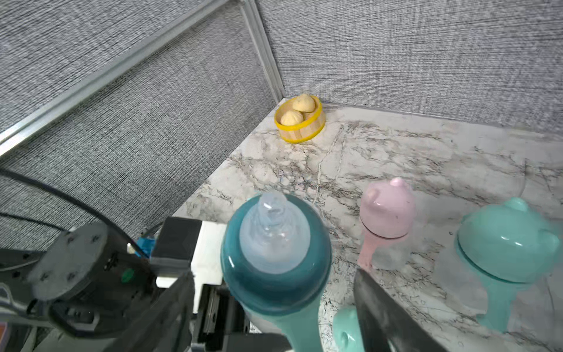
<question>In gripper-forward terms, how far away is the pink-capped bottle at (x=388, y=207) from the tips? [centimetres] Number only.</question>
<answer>13.9</answer>
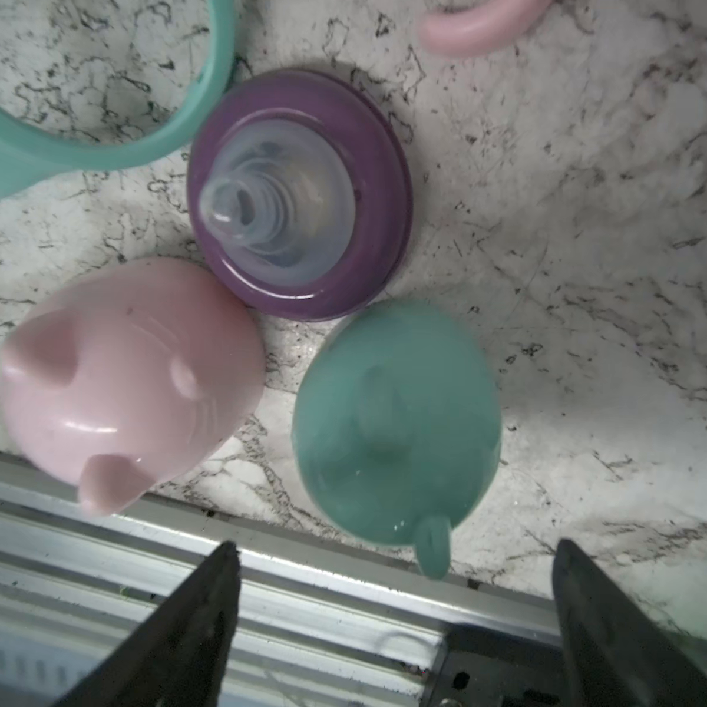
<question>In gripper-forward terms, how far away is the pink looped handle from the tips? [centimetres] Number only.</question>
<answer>6.1</answer>
